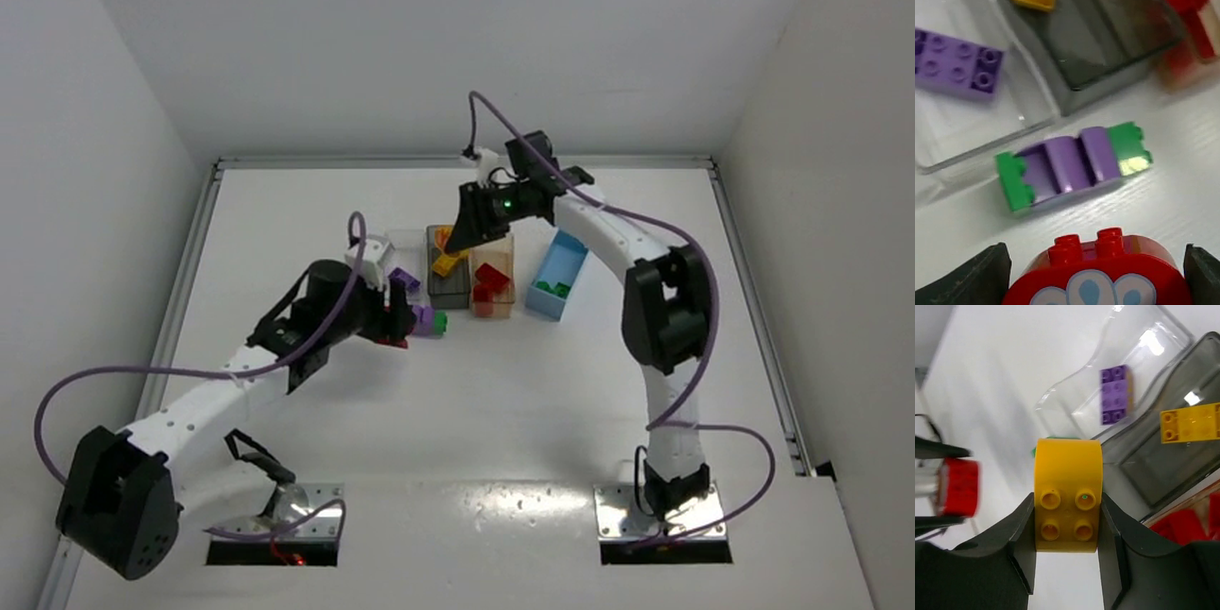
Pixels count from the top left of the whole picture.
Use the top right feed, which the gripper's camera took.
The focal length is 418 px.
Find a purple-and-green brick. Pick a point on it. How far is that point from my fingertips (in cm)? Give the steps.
Where the fingertips would meet: pixel (1096, 255), depth ≈ 14.9 cm
Purple-and-green brick: pixel (1075, 164), depth ≈ 23.1 cm
Forward = object depth - fingertip depth = 23.1 - 14.9 = 8.2 cm
Right of the fingertips ≈ -1.6 cm
Down from the fingertips ≈ -4.0 cm
Total distance = √(forward² + right² + down²) = √(8.2² + (-1.6)² + (-4.0)²) = 9.3 cm
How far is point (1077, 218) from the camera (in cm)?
28.7
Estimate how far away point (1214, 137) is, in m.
0.318
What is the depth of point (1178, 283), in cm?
12.9
